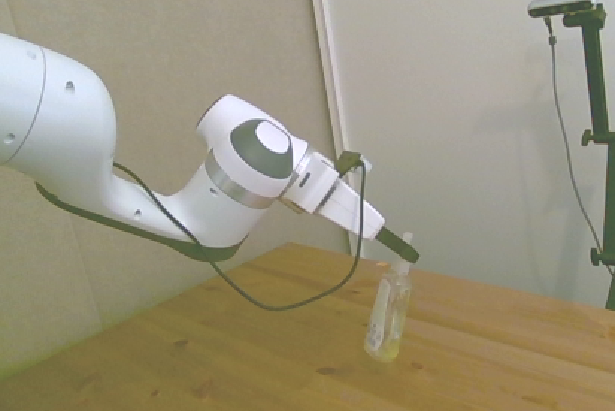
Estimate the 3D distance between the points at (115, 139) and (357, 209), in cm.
29.9
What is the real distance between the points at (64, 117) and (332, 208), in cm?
32.8
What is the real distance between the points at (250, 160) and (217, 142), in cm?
5.7
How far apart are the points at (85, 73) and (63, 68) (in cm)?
2.1
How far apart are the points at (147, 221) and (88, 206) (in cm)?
6.9
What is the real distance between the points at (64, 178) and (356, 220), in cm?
33.0
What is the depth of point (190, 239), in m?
0.682
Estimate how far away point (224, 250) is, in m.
0.705
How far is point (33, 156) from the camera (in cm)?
49.4
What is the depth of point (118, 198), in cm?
59.5
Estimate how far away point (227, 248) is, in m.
0.706
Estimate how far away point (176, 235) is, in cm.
67.1
